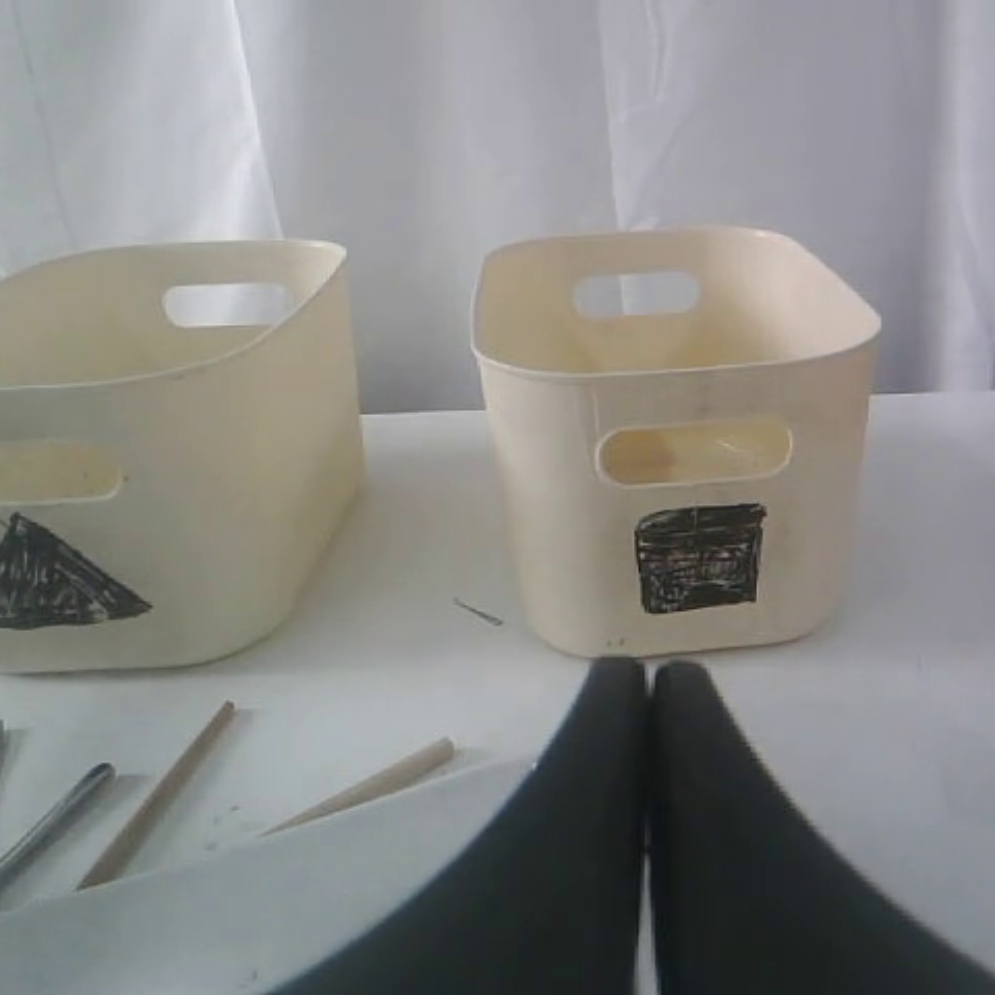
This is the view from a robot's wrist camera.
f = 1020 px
- the square bin at pixel (683, 415), width
Round it.
- 15 cm.
- Need depth of the square bin at pixel (683, 415) from the camera. Round it.
- 38 cm.
- Guess how far the triangle bin at pixel (175, 477) is from the lens. Round it.
- 42 cm.
